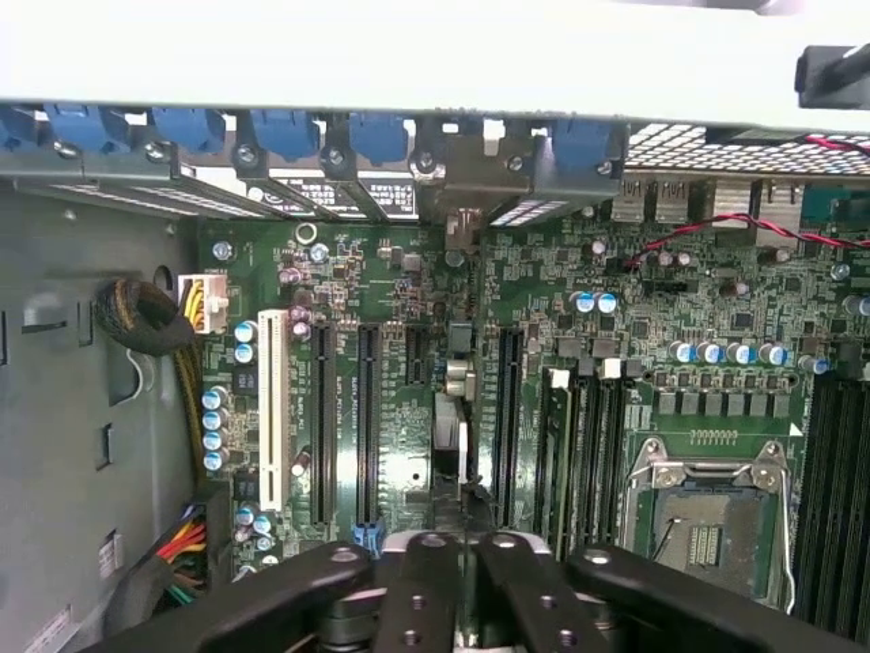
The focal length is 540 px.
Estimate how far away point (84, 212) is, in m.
0.163
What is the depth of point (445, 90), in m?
0.079
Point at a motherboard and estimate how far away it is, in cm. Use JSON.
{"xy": [590, 384], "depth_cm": 23.3}
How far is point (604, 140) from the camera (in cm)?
10.9
